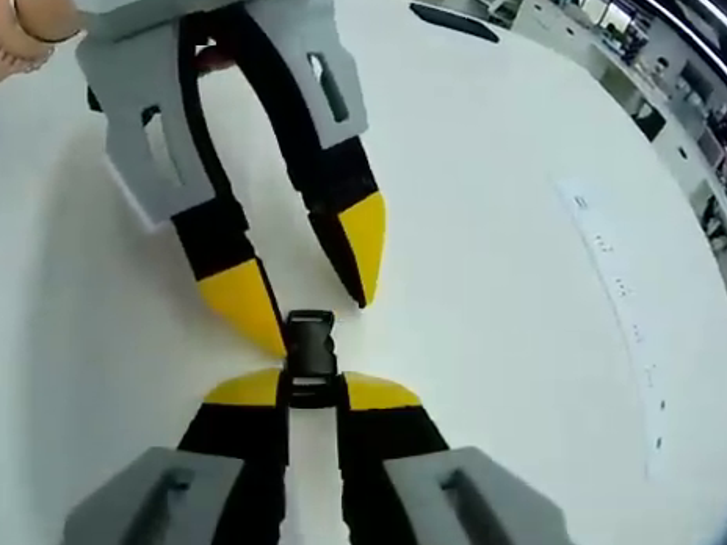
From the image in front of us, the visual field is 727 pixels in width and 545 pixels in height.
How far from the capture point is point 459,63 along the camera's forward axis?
0.351m

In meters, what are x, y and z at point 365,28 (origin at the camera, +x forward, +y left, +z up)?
(0.331, -0.014, 0.301)

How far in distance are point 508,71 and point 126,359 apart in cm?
55.7

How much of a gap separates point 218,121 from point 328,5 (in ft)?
0.438

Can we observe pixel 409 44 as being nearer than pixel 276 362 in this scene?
No

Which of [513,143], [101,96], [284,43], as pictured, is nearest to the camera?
[101,96]

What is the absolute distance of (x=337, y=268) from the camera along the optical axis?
14.9 cm

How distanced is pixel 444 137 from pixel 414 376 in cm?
19.1

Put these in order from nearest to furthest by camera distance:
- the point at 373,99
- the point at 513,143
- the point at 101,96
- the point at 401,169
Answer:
the point at 101,96 → the point at 401,169 → the point at 373,99 → the point at 513,143

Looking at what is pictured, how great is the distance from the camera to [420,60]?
1.049 ft

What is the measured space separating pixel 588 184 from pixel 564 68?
0.553 m

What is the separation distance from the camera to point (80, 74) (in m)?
0.176

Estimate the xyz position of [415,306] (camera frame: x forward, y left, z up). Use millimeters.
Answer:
(169, -27, -18)

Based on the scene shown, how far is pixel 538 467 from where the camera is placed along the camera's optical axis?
0.144 m

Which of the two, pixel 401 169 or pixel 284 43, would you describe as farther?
pixel 401 169

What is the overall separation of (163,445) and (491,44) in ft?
2.204

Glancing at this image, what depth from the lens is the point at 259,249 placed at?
15.7cm

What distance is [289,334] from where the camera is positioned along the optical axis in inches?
5.51

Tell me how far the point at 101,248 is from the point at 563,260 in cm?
30.4

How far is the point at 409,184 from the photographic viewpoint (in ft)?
0.686

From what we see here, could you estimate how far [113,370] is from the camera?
0.356 feet

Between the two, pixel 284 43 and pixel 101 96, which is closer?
pixel 101 96

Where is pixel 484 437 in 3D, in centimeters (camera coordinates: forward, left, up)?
(14.6, -6.4, -8.5)
